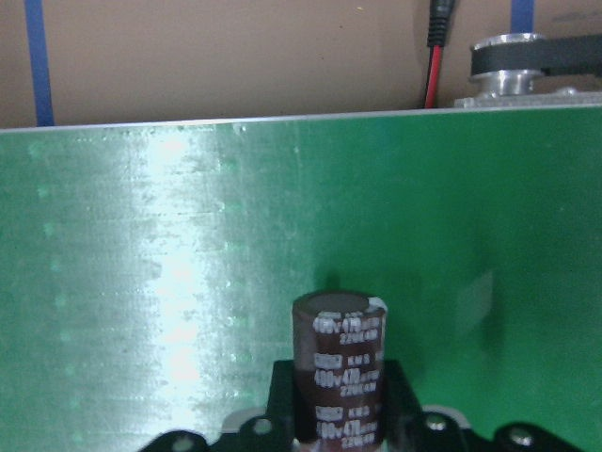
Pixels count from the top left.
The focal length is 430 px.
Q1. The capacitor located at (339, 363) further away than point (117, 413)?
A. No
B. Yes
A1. A

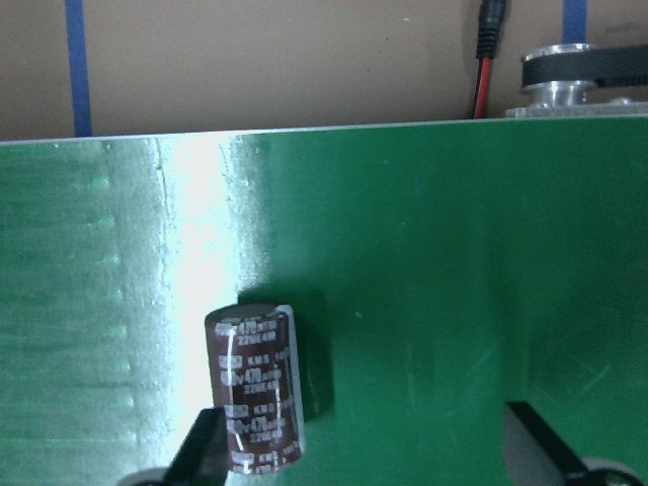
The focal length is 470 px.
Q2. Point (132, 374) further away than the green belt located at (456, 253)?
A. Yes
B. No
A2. A

